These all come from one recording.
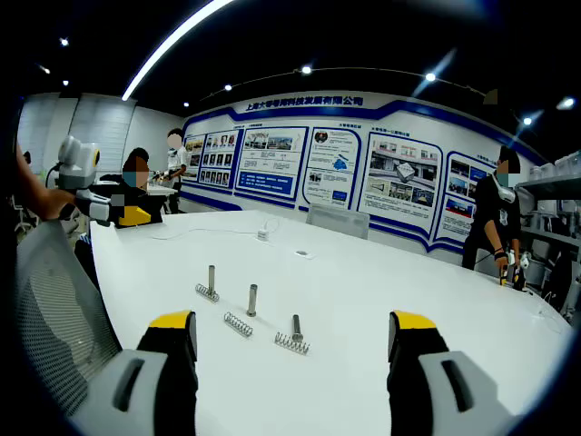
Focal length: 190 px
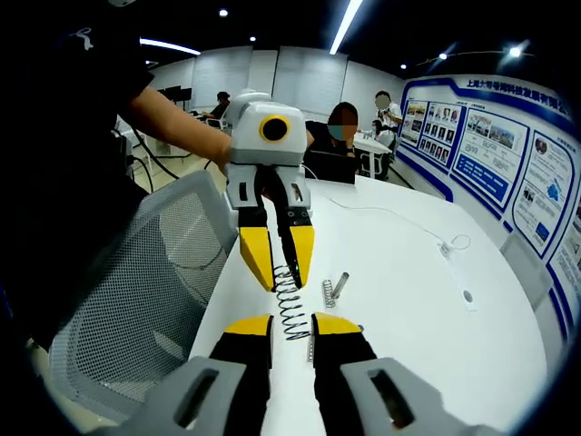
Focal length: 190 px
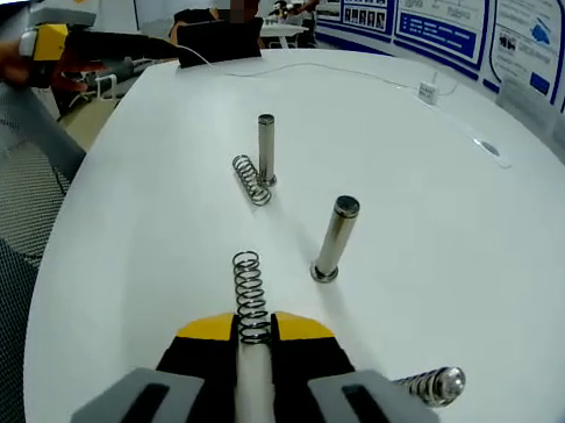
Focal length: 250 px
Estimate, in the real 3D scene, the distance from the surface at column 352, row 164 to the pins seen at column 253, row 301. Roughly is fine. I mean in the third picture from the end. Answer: Best guess: 2.2 meters.
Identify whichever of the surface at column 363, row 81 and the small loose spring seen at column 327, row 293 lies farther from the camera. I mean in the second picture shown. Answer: The surface at column 363, row 81, I'd say.
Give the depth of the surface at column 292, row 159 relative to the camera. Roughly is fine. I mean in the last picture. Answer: Close to 0.2 meters.
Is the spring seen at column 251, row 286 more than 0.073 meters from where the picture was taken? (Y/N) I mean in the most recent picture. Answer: Y.
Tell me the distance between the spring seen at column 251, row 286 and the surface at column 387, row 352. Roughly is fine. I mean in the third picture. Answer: Just about 0.1 meters.
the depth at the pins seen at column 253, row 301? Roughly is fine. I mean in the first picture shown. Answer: Approximately 0.3 meters.
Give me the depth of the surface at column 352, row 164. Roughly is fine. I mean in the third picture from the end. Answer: 2.2 meters, roughly.
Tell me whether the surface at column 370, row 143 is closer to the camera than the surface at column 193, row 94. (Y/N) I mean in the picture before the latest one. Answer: Y.
